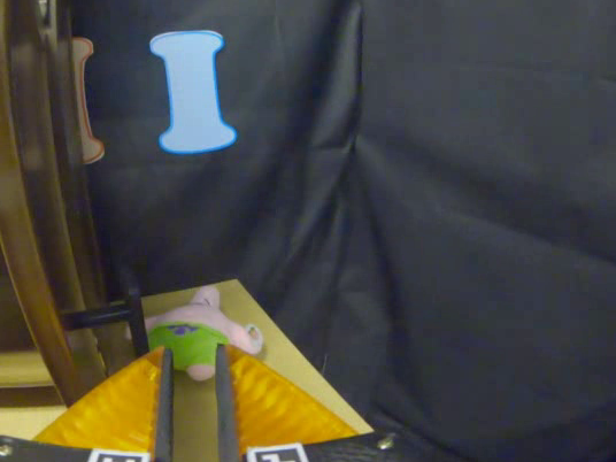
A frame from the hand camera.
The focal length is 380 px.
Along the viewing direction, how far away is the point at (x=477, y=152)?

Approx. 72.1 cm

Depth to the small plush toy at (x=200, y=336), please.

Approx. 56.5 cm

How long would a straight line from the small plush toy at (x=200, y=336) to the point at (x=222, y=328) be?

Approx. 4.3 cm

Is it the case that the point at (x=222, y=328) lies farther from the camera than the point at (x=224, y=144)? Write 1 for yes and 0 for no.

0

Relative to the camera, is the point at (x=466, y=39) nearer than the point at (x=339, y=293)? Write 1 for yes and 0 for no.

1

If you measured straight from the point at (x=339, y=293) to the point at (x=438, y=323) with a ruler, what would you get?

Approx. 38.5 cm

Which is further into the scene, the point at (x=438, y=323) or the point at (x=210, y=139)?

The point at (x=438, y=323)

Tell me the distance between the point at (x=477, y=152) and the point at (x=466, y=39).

Approx. 26.9 cm

